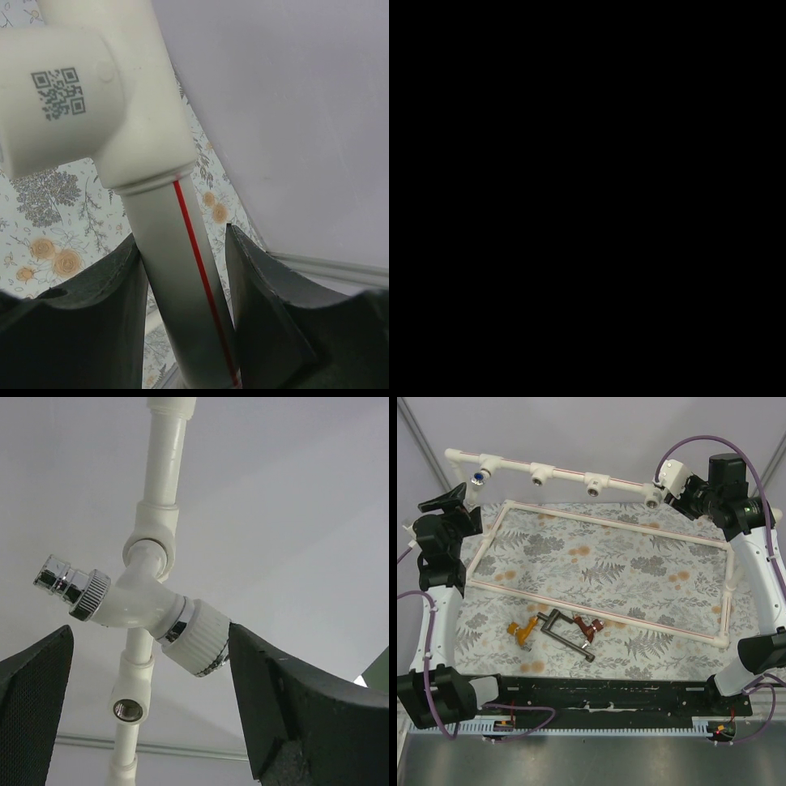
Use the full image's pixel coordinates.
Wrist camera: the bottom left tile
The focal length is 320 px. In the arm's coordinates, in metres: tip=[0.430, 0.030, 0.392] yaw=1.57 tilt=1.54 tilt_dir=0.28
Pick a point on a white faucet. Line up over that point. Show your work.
White faucet: at (134, 600)
Going straight down, the gripper lands at: (124, 632)
Error right in the picture ≈ 0.011 m
Error up in the picture ≈ -0.011 m (as if seen from straight overhead; perspective puts the point's pixel above the landing spot)
Picture right, in the arm's axes = (cos(yaw), sin(yaw)) = (cos(1.57), sin(1.57)) = (0.001, 1.000)
Picture up, in the arm's axes = (-sin(yaw), cos(yaw)) = (-1.000, 0.001)
Move = error right × picture right + error up × picture up = 0.011 × (0.001, 1.000) + (-0.011) × (-1.000, 0.001) = (0.011, 0.011) m
Target = tip + move = (0.430, 0.030) + (0.011, 0.011) = (0.441, 0.041) m
Length of the move = √(0.011² + 0.011²) = 0.016 m
Lined up already (within 0.02 m)? 0.016 < 0.02, so yes
